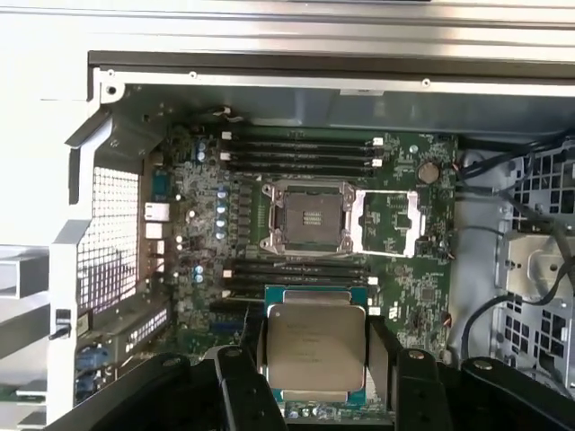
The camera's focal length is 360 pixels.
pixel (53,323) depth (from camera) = 219 mm.
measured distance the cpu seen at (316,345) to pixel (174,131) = 283 mm.
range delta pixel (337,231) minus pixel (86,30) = 149 mm.
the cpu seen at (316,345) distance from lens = 155 mm.
